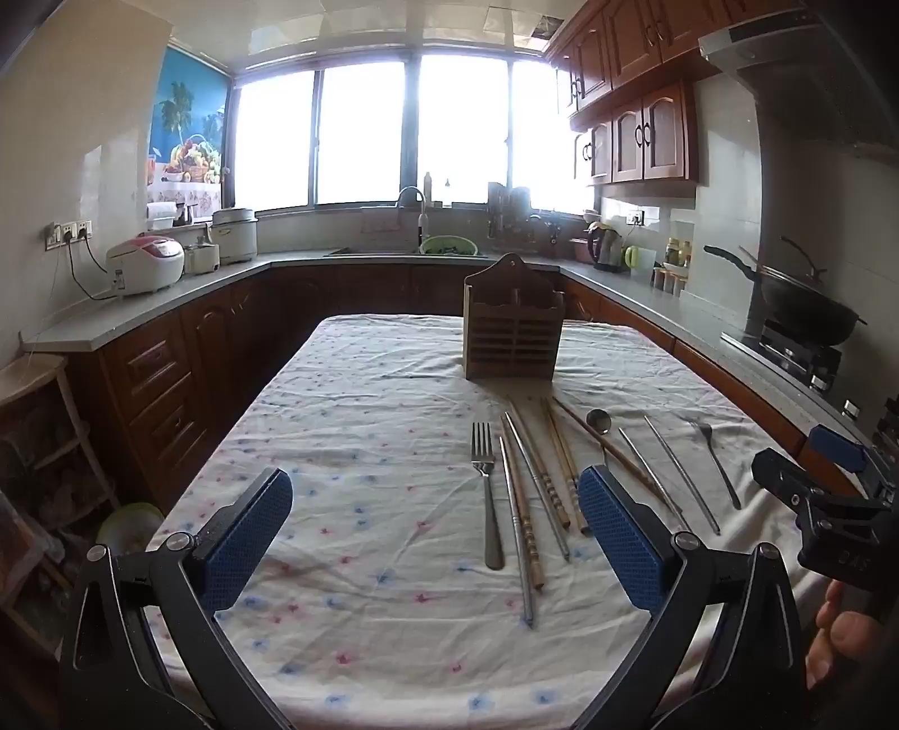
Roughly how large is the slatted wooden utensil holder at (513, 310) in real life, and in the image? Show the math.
True span ≈ 19.4 cm
Edge pixels: (512, 376), (515, 253)
Span in the image = sqrt((515 - 512)^2 + (376 - 253)^2) = 123 px
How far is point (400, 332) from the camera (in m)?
0.711
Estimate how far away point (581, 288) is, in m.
1.316
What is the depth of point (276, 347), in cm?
173.5
